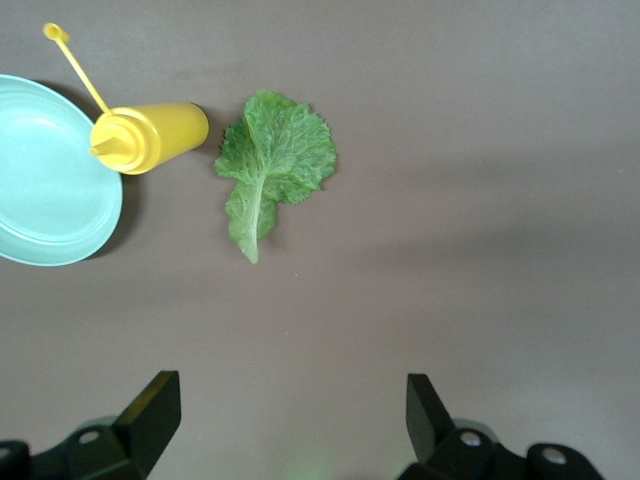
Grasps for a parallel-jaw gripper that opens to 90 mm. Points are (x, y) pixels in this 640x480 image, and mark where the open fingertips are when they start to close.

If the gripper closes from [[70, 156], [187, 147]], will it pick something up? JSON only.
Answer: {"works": true}

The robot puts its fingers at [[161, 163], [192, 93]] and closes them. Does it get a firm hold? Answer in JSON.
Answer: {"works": false, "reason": "finger_hits_object"}

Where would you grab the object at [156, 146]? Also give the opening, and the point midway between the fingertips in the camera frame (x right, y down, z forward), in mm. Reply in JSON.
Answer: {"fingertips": [[110, 190], [141, 92]], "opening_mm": 76, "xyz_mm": [-140, -69, 272]}

